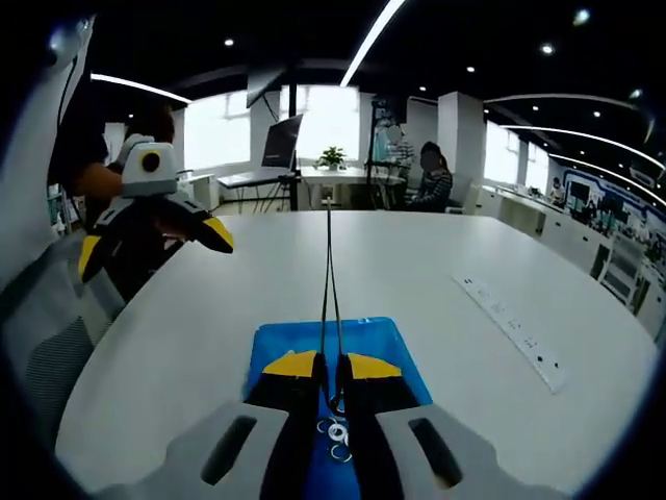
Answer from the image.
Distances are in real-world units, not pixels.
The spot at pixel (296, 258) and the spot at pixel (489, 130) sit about 551.8 centimetres from each other.
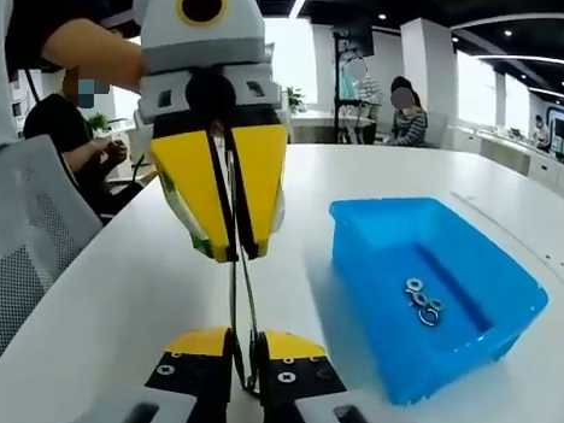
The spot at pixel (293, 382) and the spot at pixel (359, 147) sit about 78.5 centimetres from each other.
